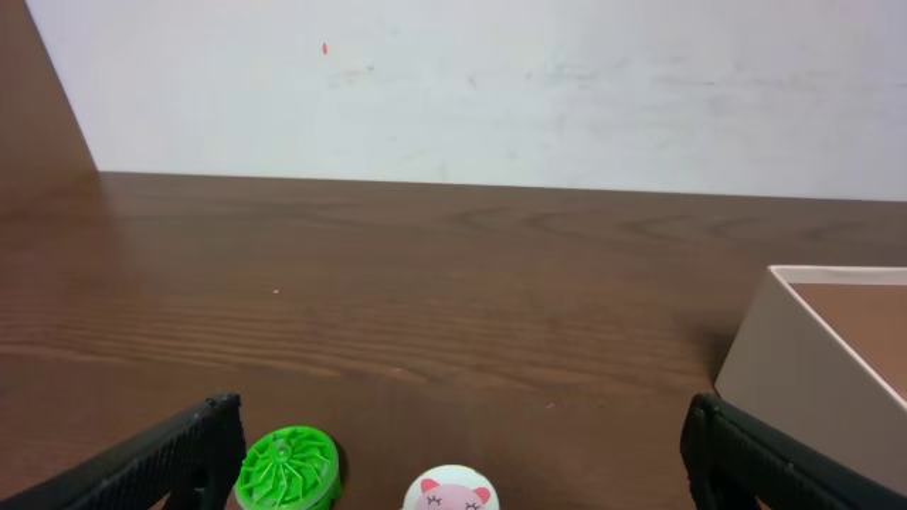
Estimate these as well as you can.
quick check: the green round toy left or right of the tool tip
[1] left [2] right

1

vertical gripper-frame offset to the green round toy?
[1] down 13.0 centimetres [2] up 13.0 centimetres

1

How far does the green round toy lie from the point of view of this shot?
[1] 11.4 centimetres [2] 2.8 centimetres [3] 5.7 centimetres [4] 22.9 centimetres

4

